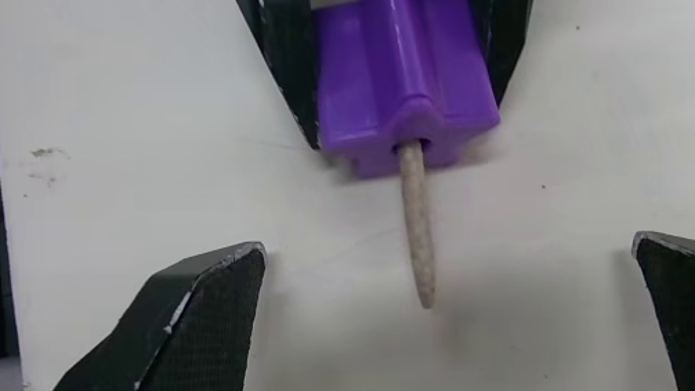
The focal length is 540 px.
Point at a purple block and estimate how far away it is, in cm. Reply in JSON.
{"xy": [404, 75], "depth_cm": 9.1}
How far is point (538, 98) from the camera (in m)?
0.119
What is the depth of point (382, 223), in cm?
11.1
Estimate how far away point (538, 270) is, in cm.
11.0
